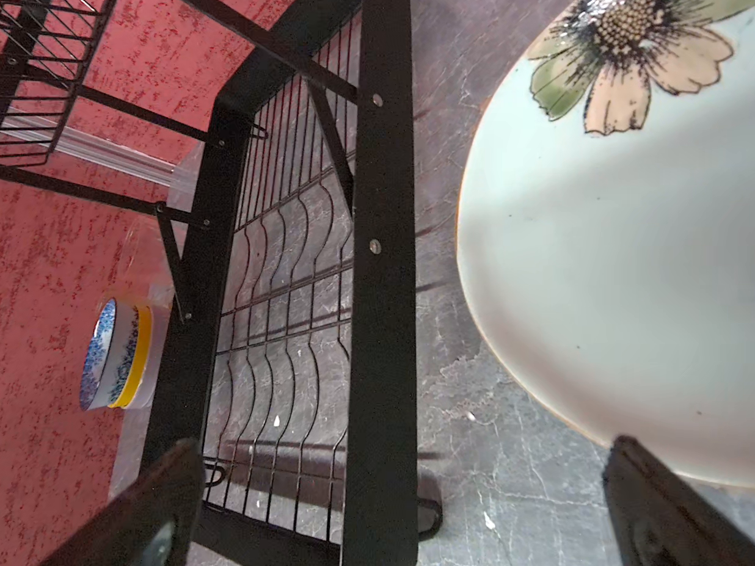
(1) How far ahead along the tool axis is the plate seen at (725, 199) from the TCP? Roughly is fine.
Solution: 0.08 m
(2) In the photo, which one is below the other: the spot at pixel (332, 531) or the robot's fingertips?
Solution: the spot at pixel (332, 531)
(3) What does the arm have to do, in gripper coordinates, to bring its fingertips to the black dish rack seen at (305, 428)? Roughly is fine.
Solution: left: 0.07 m / down: 0.19 m / forward: 0.16 m
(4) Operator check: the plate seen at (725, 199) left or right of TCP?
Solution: right
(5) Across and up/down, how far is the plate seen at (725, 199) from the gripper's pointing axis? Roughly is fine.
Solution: right: 0.13 m / up: 0.03 m
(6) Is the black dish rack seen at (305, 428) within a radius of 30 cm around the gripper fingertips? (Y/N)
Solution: Y
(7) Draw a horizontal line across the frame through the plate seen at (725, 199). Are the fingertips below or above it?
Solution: below
